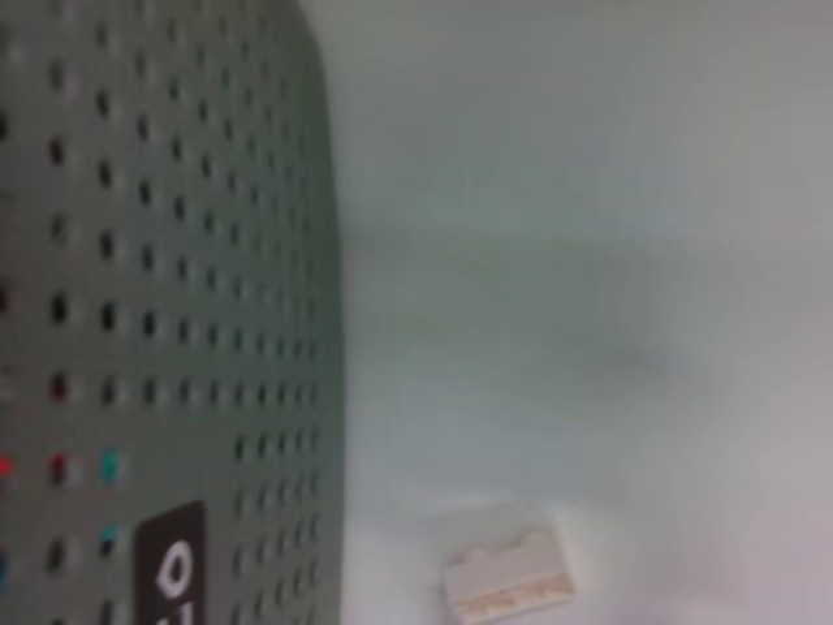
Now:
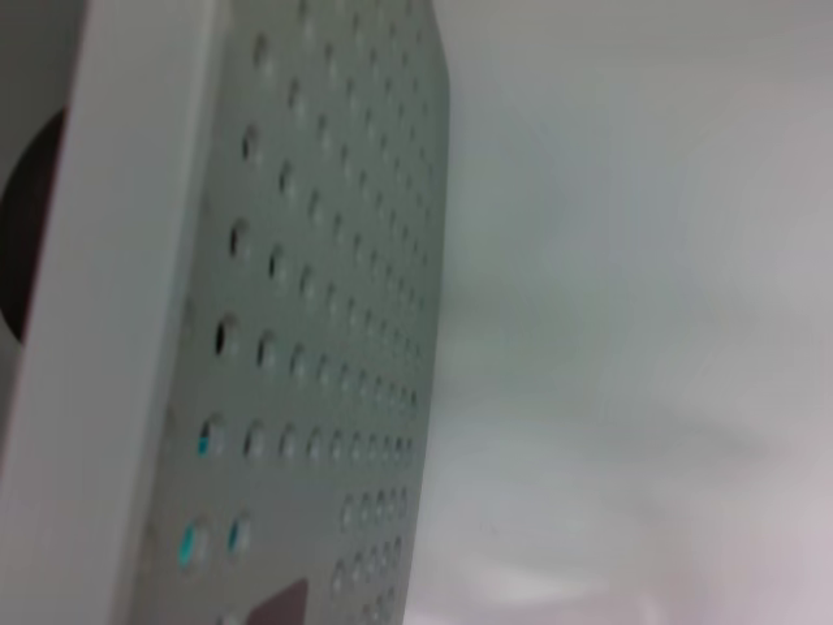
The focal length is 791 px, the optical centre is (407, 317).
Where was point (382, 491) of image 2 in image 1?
[286, 431]
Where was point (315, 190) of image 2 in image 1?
[148, 184]
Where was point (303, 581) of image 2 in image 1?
[199, 503]
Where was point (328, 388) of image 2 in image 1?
[197, 346]
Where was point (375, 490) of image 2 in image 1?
[277, 430]
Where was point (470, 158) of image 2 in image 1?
[350, 129]
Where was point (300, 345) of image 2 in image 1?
[155, 313]
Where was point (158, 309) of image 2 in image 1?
out of view
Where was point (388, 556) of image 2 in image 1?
[306, 486]
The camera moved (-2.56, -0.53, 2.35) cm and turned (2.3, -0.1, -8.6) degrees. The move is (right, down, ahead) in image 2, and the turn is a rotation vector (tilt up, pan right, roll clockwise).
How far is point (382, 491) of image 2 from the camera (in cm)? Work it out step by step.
In image 1: (286, 431)
Lens distortion: small
Corrected for the turn = (286, 431) rotated by (-2.3, 0.1, 8.6) degrees = (269, 444)
Disparity in x = 269 - 382 = -113 px
Pixels from centre = 269 - 407 = -138 px
Depth = (focal length × move right - pixels from centre × move ahead) / disparity = (791 × (-2.56) - (-138) × 2.35) / (-113) = (-2024.96 - (-324.3)) / (-113) = -1700.66 / (-113) = 15.1 cm
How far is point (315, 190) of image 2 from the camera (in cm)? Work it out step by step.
In image 1: (148, 184)
Lens distortion: small
Corrected for the turn = (148, 184) rotated by (-2.3, 0.1, 8.6) degrees = (172, 180)
Disparity in x = 172 - 315 = -143 px
Pixels from centre = 172 - 407 = -235 px
Depth = (focal length × move right - pixels from centre × move ahead) / disparity = (791 × (-2.56) - (-235) × 2.35) / (-143) = (-2024.96 - (-552.25)) / (-143) = -1472.71 / (-143) = 10.3 cm
